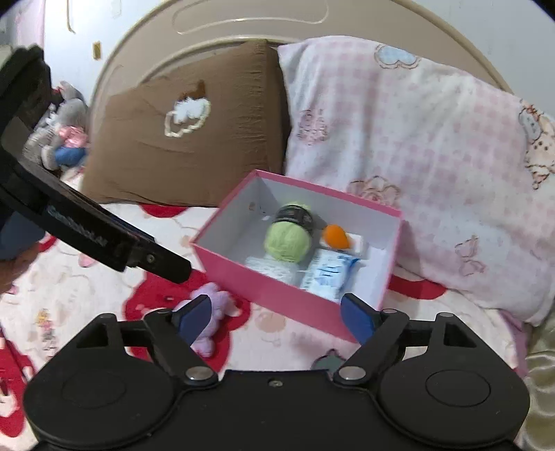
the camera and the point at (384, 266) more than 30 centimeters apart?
Yes
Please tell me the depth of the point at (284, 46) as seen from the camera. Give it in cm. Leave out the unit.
40.5
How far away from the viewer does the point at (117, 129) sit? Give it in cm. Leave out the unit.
59.7
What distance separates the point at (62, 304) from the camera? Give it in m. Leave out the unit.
0.404
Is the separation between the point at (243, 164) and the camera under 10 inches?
No
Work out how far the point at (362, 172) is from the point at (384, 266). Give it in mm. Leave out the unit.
167
